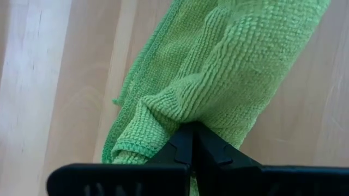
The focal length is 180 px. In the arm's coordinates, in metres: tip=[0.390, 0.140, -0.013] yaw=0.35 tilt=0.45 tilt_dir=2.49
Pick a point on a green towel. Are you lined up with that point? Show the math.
Green towel: at (229, 70)
Where the gripper would land: (192, 130)
Offset right in the picture ≈ 0.022 m
Offset up in the picture ≈ 0.031 m
Picture right, in the arm's axes = (cos(yaw), sin(yaw)) = (cos(0.35), sin(0.35)) = (0.939, 0.343)
Picture up, in the arm's axes = (-sin(yaw), cos(yaw)) = (-0.343, 0.939)
Move = offset right × picture right + offset up × picture up = 0.022 × (0.939, 0.343) + 0.031 × (-0.343, 0.939) = (0.010, 0.037) m
New position = tip + move = (0.390, 0.140) + (0.010, 0.037) = (0.400, 0.177) m
Length of the move = √(0.010² + 0.037²) = 0.038 m
Lined up (within 0.02 m)? 0.038 ≥ 0.02, so no
